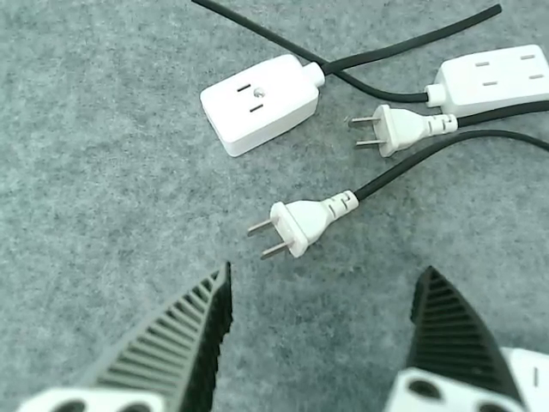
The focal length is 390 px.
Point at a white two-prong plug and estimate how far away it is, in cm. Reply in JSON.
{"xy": [300, 222], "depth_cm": 14.8}
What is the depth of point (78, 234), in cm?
15.0
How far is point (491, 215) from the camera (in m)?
0.168
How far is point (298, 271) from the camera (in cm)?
15.3
